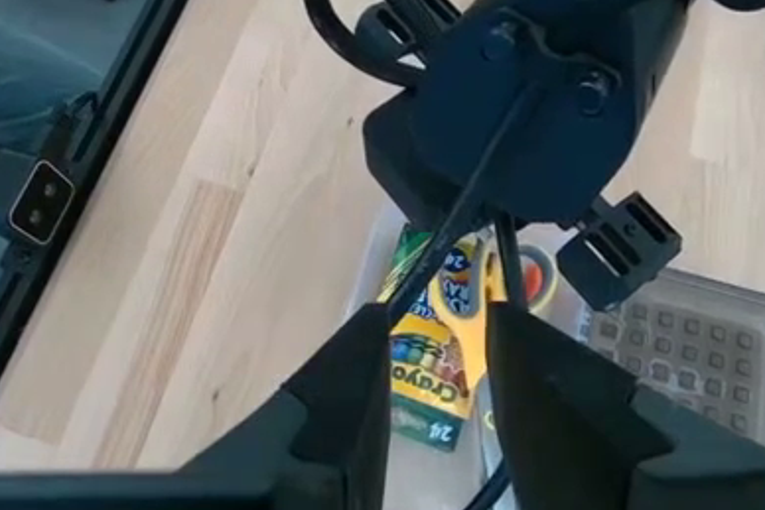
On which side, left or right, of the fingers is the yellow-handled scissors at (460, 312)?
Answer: Right
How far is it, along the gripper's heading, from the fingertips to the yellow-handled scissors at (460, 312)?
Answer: 21.8 cm
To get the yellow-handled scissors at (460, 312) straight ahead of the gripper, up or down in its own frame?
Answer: Down
